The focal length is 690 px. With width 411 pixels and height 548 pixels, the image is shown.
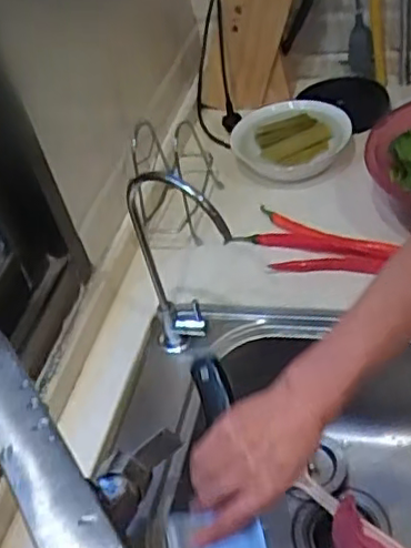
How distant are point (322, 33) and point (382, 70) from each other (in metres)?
0.123

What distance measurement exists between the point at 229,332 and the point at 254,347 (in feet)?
0.118

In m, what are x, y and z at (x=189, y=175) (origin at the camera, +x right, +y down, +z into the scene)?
(-0.025, -0.154, 1.069)

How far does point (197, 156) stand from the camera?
104.5 centimetres

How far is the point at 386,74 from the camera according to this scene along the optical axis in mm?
1137

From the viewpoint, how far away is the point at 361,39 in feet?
3.666

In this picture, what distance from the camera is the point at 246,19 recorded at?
104.0 cm

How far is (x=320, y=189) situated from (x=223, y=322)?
10.27 inches

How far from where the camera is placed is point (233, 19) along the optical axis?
3.423 feet

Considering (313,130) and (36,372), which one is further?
(313,130)

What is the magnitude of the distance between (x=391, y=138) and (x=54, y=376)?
20.82 inches

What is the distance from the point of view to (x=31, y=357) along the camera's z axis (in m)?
0.770

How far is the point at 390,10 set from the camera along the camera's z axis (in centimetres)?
108.0

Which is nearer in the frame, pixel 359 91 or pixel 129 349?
pixel 129 349

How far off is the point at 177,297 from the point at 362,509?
0.343 metres

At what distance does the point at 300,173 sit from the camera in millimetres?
971

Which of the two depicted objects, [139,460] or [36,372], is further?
[36,372]

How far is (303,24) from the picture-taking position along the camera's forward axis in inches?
43.23

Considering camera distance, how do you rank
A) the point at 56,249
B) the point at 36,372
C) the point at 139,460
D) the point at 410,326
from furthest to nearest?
the point at 56,249
the point at 36,372
the point at 139,460
the point at 410,326

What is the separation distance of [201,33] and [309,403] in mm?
848

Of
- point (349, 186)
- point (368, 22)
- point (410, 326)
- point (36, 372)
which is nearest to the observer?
point (410, 326)

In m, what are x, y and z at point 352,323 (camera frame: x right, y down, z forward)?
(0.113, 0.038, 0.525)

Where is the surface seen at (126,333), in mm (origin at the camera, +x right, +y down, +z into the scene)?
(-97, 73, 857)
